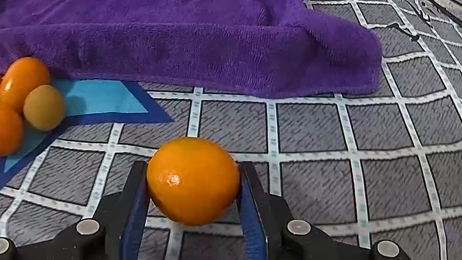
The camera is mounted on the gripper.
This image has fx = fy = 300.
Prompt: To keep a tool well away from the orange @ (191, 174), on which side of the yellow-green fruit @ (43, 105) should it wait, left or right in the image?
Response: Left

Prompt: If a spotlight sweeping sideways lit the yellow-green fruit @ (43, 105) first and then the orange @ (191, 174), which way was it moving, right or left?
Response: Right

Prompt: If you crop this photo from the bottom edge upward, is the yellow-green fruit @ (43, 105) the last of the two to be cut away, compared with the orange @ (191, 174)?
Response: Yes

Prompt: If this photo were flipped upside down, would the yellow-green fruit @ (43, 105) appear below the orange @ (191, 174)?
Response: Yes

